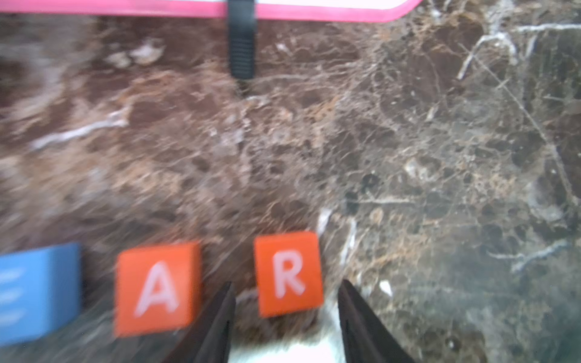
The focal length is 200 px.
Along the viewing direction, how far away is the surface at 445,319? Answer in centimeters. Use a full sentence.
The depth of the surface at 445,319 is 11.5 centimeters.
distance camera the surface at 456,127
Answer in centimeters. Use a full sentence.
From where the picture was taken, the surface at 456,127 is about 13.3 centimeters away.
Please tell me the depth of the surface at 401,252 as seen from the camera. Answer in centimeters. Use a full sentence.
The surface at 401,252 sits 11.6 centimeters from the camera.
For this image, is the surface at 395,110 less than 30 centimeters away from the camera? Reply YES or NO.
YES
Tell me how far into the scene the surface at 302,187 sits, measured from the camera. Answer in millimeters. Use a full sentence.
Measured from the camera, the surface at 302,187 is 114 millimeters away.
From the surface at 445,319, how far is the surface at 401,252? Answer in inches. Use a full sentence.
Going straight from the surface at 445,319 to the surface at 401,252 covers 1.7 inches.
